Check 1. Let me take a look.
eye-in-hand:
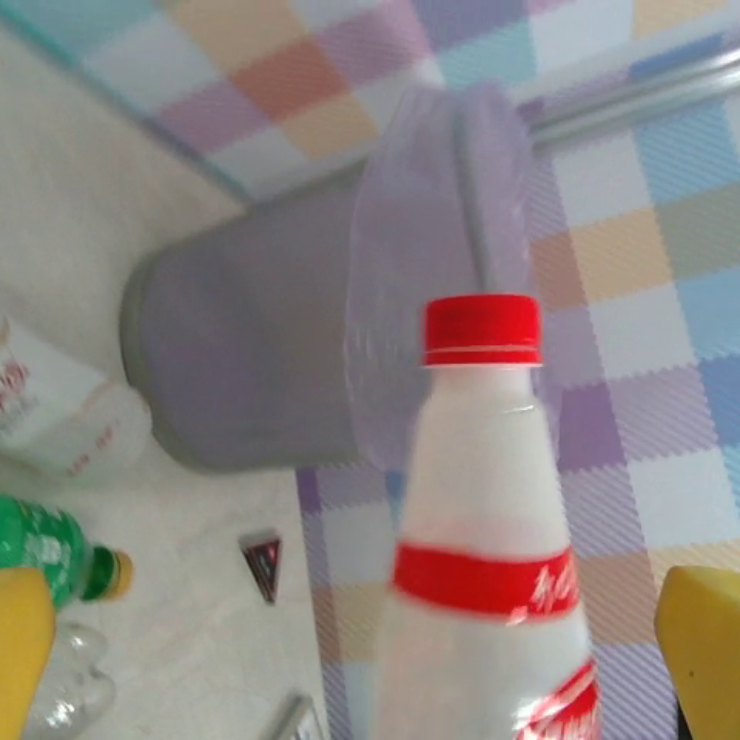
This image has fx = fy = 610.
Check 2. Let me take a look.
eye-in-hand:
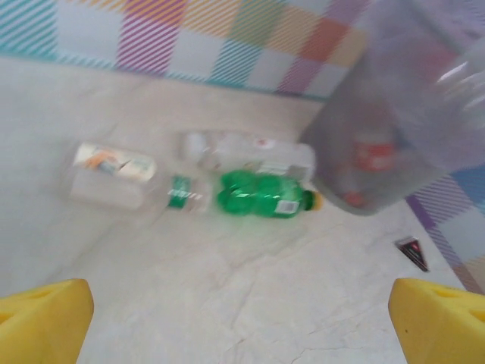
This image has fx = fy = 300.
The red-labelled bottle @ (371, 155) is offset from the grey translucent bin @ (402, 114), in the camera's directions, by 5 mm to the left, 44 mm down and 71 mm forward.
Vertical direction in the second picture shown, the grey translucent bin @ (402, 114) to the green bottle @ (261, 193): down.
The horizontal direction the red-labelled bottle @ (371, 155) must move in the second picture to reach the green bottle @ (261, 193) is left.
